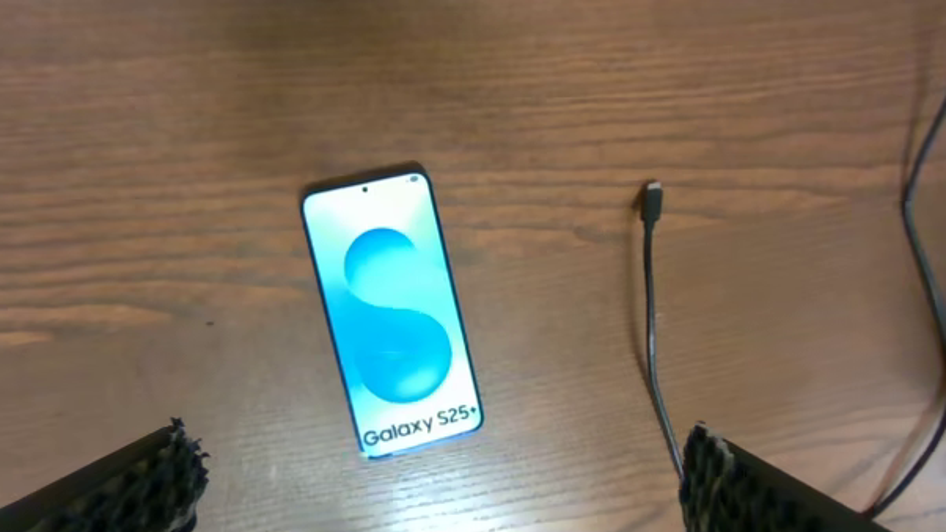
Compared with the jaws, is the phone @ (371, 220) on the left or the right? left
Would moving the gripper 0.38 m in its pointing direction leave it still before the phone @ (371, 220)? nope
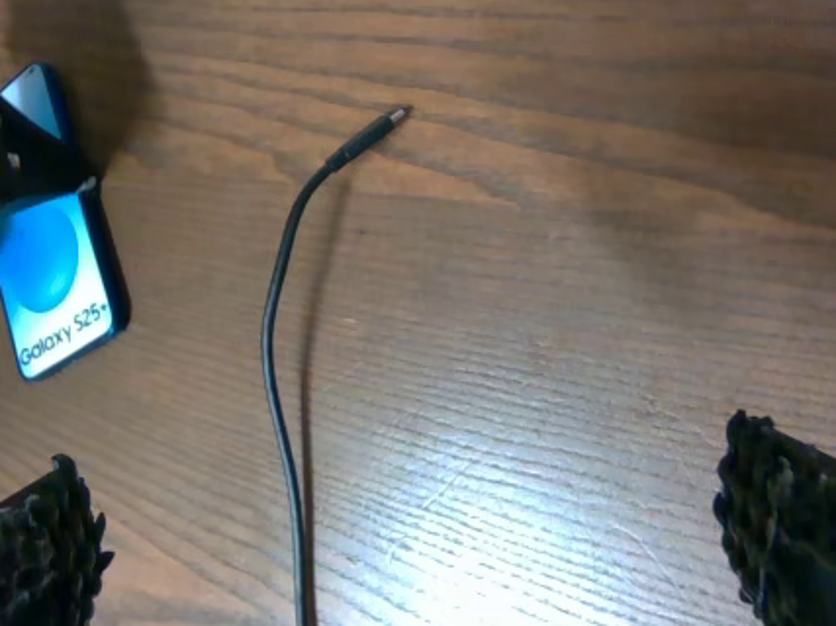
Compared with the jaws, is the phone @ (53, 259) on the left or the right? left
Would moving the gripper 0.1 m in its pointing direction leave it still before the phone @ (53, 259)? yep
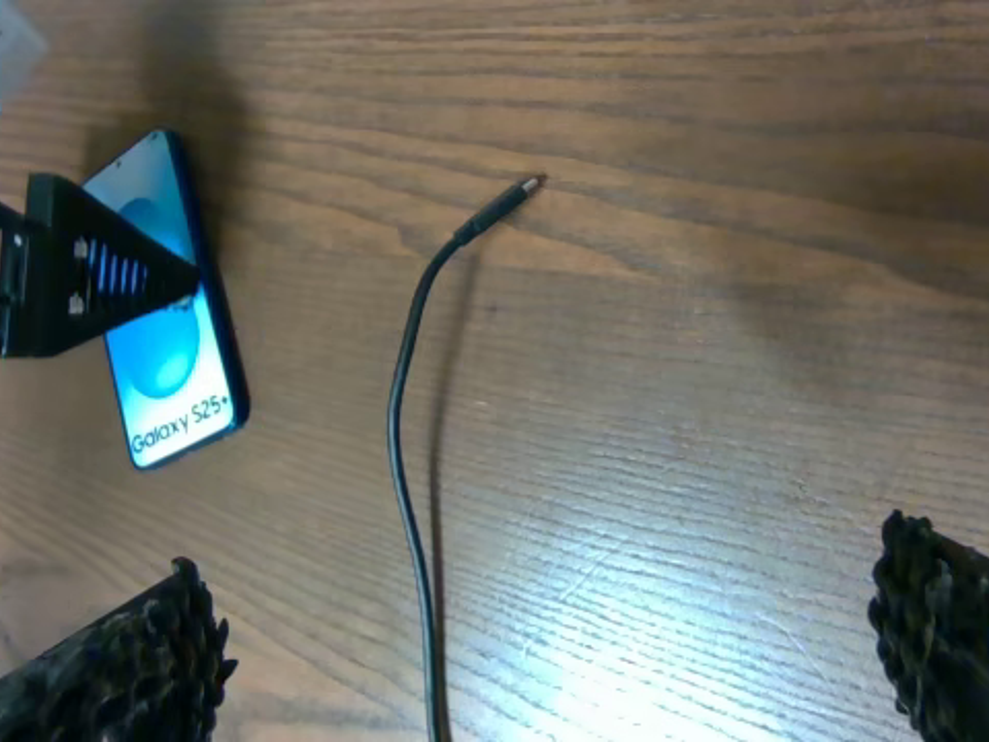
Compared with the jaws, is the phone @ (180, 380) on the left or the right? left
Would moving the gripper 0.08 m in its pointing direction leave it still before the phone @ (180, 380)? yep
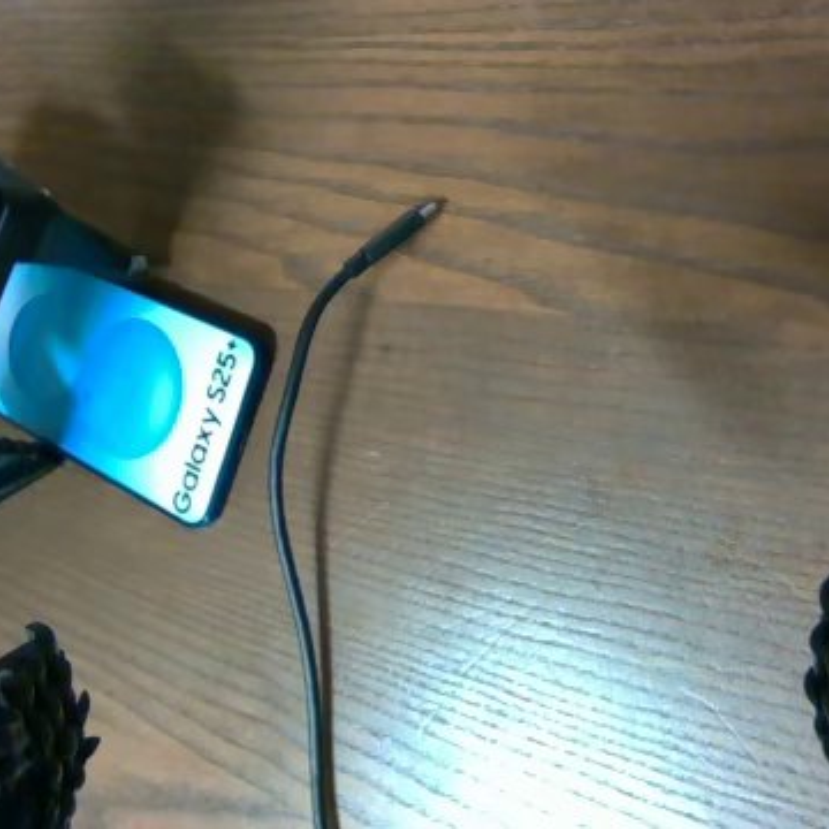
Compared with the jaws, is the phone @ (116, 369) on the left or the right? left
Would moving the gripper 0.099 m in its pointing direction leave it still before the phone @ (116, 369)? yep
